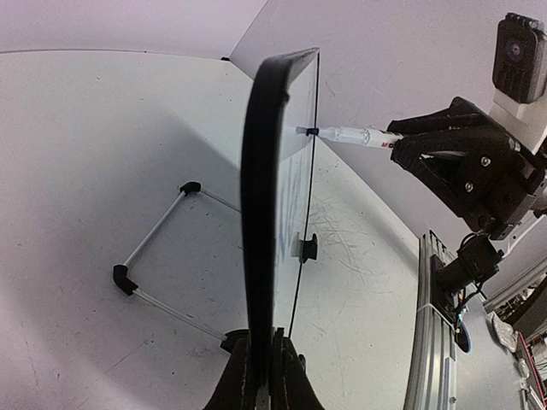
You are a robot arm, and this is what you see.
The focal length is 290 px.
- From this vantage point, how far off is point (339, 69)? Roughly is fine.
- 67 centimeters, roughly.
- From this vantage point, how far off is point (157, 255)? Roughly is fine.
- 24 centimeters, roughly.
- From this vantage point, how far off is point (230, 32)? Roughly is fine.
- 70 centimeters, roughly.
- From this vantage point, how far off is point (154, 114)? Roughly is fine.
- 38 centimeters, roughly.
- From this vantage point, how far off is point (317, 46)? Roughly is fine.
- 68 centimeters, roughly.
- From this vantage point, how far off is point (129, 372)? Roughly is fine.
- 16 centimeters, roughly.
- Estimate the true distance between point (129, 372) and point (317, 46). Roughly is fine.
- 76 centimeters
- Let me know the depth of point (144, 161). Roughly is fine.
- It's roughly 31 centimeters from the lens.
